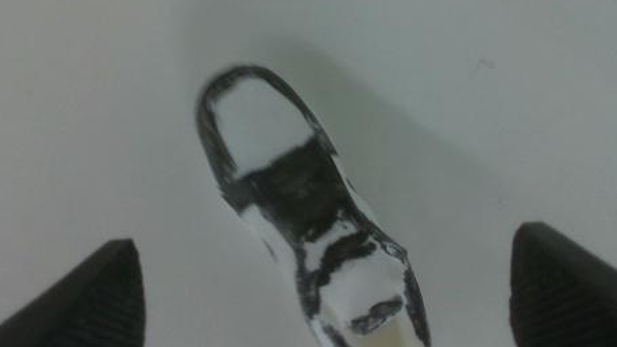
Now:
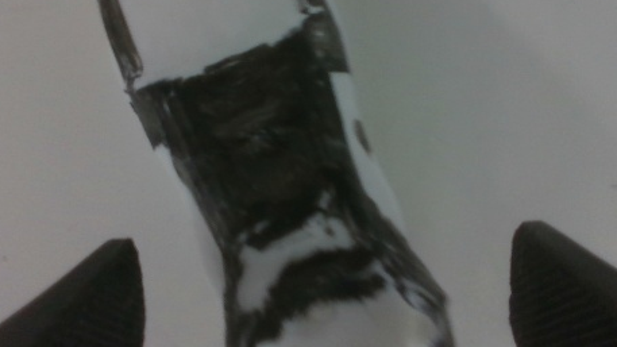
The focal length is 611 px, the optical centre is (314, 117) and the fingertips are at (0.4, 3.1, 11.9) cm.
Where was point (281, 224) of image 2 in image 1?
[320, 229]
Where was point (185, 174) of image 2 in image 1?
[268, 215]
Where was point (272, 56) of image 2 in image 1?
[301, 150]
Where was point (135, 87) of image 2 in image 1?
[234, 178]
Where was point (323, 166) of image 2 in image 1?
[336, 198]
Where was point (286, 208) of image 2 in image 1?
[322, 221]
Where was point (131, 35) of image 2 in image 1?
[229, 153]
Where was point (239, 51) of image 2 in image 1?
[285, 151]
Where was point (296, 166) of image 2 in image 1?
[322, 200]
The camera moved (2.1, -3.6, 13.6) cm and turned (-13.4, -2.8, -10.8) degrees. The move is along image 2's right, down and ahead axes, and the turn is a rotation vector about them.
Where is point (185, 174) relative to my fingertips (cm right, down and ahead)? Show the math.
Same point in image 1: (268, 215)
Lens distortion: small
Corrected for the turn = (268, 215) rotated by (13.4, 2.8, 10.8) degrees = (294, 64)
Disparity in y = 64 − 174 = -110 px
Pixels from centre = 64 − 117 = -53 px
Depth = (focal length × move down − pixels from centre × move ahead) ÷ disparity = (611 × (-3.6) − (-53) × 13.6) ÷ (-110) = (-2199.6 − (-720.8)) ÷ (-110) = -1478.8 ÷ (-110) = 13.4 cm
Right of the camera = (x − centre x) × depth ÷ focal length = (185 − 314) × 13.4 ÷ 611 = -2.8 cm
Down from the camera = (y − centre y) × depth ÷ focal length = (174 − 117) × 13.4 ÷ 611 = 1.3 cm
Offset = (right, down, depth) − fingertips = (-2.8, 1.3, 13.4) − (0.4, 3.1, 11.9) = (-3.2, -1.8, 1.5) cm
Between the fingers? no
